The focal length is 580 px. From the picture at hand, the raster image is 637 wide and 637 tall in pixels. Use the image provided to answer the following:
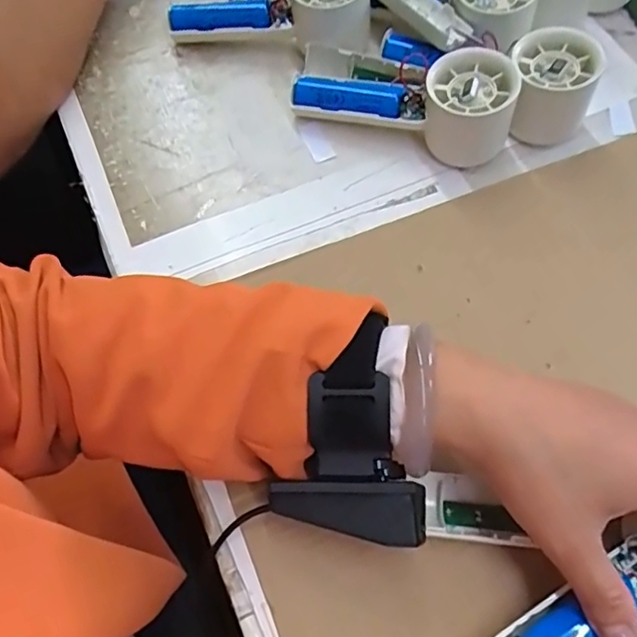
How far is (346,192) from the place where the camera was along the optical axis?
1.298ft

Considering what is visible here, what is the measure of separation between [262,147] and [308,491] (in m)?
0.246

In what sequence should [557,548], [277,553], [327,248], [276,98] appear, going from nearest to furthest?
[557,548]
[277,553]
[327,248]
[276,98]

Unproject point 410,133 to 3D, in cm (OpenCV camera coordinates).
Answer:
(6.5, -13.0, 41.1)

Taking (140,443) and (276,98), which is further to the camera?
(276,98)

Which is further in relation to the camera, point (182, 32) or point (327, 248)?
point (182, 32)

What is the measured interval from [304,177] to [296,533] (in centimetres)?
23.0

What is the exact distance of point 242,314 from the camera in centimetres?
26.5

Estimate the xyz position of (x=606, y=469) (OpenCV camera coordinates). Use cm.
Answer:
(11.4, 6.0, 23.1)

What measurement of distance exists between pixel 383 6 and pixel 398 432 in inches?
13.69

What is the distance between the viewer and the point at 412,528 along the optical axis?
0.825 ft

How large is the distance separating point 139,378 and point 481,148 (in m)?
0.269

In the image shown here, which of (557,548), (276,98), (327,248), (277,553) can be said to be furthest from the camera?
(276,98)

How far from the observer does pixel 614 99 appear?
434 millimetres

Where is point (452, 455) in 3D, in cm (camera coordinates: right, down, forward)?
(6.9, 7.0, 30.0)

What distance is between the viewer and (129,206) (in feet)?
1.272

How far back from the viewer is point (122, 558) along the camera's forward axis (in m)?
0.277

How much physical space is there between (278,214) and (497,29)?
0.193 m

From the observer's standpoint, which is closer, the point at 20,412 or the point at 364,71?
the point at 20,412

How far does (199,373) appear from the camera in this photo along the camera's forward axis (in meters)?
0.259

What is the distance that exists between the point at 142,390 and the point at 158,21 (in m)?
0.343

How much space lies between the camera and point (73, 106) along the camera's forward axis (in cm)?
41.8

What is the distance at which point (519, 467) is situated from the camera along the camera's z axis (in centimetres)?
23.6
